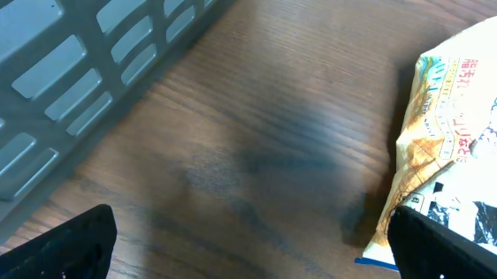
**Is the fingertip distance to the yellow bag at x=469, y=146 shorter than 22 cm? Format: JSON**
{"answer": true}

